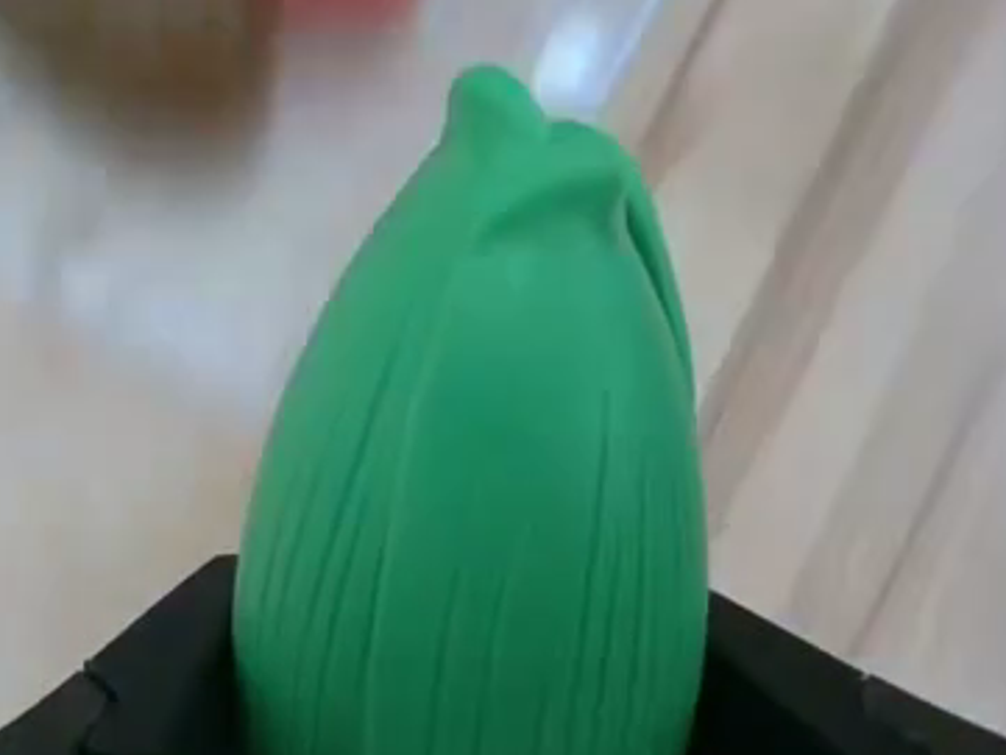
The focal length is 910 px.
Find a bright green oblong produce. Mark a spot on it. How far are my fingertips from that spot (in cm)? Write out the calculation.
Where the fingertips would meet: at (464, 612), depth: about 11.0 cm
Bright green oblong produce: at (475, 566), depth: about 7.1 cm
Forward = object depth - fingertip depth = 7.1 - 11.0 = -3.9 cm
Right of the fingertips: about -0.3 cm
Down from the fingertips: about -1.0 cm
Distance = sqrt(forward^2 + right^2 + down^2) = sqrt((-3.9)^2 + (-0.3)^2 + (-1.0)^2) = 4.0 cm
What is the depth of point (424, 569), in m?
0.07
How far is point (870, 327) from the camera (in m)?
0.24
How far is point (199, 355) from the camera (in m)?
0.21
